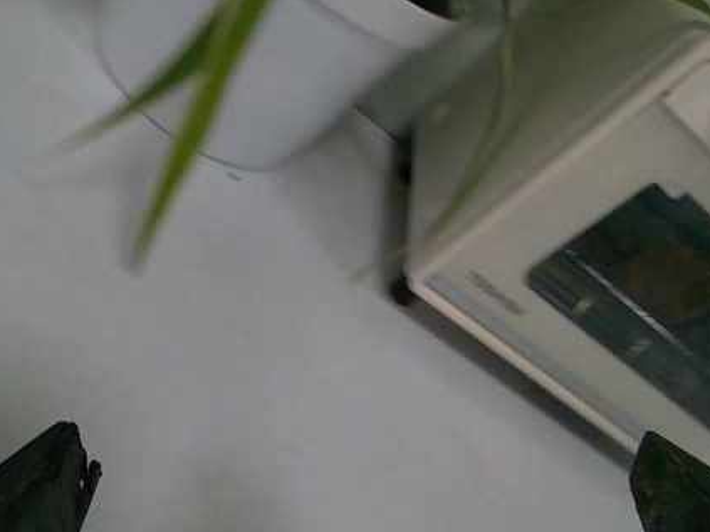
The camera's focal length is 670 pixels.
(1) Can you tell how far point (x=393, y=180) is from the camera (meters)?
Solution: 0.512 meters.
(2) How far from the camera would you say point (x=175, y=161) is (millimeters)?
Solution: It's 234 millimeters away.
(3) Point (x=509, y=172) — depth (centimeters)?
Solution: Roughly 34.7 centimeters.
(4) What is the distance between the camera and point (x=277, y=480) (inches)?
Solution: It's about 10.4 inches away.
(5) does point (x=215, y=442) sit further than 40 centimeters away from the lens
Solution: No
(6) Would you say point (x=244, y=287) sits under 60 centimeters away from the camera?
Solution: Yes
